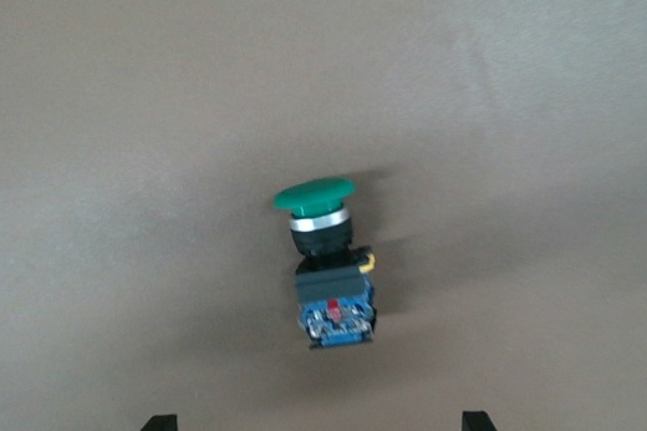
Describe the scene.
A push-button switch with a green mushroom-shaped cap lies on a plain grey-brown surface. Below the cap are a silver ring, a black collar and a blue and dark body with small red and yellow parts. Two dark gripper tips show at the bottom edge, and soft shadows fall across the surface.

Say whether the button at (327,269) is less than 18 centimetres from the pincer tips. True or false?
true

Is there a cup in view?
No, there isn't.

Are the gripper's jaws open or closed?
Open.

